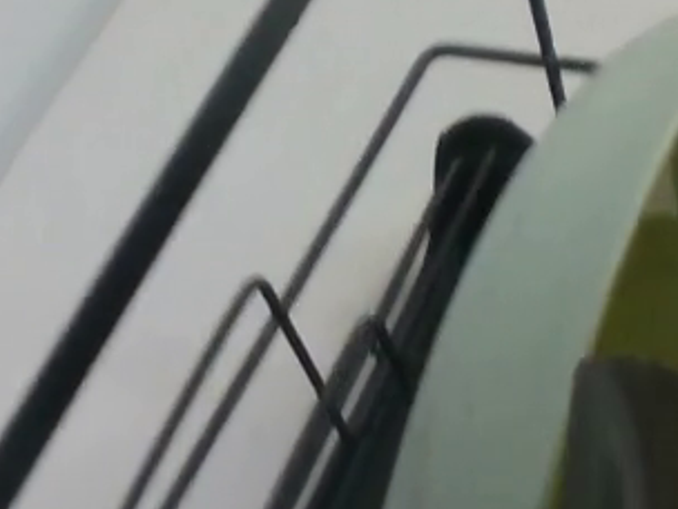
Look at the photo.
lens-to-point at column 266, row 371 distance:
41.5 centimetres
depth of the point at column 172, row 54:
52.5 centimetres
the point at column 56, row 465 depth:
42.2 centimetres
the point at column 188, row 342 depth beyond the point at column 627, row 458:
33.3 centimetres
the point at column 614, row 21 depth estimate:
44.9 centimetres
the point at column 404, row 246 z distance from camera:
42.6 centimetres
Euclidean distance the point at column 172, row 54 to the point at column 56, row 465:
17.9 centimetres
